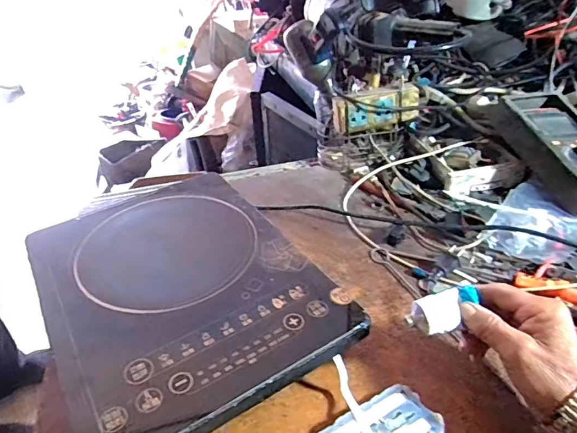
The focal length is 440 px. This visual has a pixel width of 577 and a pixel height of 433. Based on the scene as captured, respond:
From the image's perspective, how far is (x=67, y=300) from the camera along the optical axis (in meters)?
0.444

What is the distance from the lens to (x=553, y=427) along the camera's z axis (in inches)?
13.70

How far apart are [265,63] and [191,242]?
1.174m

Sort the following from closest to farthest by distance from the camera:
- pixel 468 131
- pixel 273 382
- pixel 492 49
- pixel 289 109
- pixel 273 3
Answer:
pixel 273 382, pixel 468 131, pixel 492 49, pixel 289 109, pixel 273 3

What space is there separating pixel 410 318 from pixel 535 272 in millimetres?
257

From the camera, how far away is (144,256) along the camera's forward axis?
20.64 inches

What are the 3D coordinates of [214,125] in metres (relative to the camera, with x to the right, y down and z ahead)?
(-0.336, -0.411, 1.928)

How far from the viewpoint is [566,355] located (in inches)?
13.99

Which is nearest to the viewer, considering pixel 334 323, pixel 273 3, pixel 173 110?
pixel 334 323

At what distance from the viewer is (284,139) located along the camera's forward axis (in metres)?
1.269

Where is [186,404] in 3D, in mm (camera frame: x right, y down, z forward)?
(-84, 152, 356)

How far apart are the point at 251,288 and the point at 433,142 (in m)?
0.501

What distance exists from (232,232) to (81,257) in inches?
7.00

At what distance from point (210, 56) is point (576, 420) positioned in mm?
2604

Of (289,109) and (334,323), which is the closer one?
(334,323)

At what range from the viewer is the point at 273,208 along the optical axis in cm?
69.4

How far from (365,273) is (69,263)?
35.5cm

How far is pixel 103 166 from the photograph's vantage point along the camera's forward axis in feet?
7.502

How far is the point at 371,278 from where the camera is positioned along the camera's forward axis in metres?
0.557

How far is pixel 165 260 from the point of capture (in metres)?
0.525

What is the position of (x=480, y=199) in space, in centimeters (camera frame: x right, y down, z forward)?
(29.9, -2.8, 68.9)

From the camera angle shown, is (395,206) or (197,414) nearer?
(197,414)

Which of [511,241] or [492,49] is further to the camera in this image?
[492,49]
